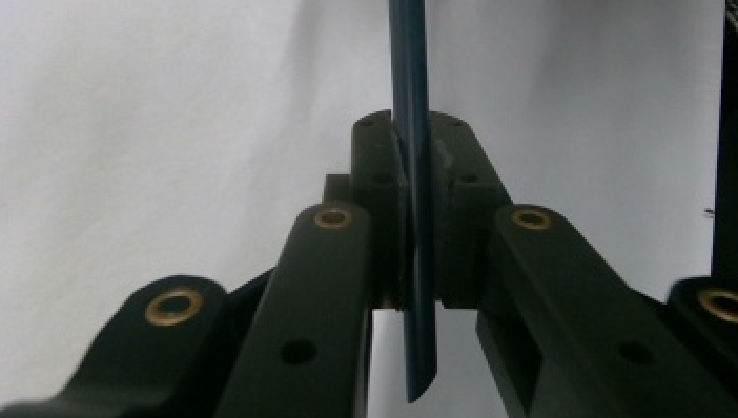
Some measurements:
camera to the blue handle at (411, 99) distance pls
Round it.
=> roughly 10 cm
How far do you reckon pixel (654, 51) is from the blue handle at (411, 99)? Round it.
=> roughly 12 cm
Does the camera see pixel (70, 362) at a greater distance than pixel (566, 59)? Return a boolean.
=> false
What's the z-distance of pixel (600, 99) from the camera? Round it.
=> roughly 16 cm
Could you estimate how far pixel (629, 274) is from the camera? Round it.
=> roughly 14 cm
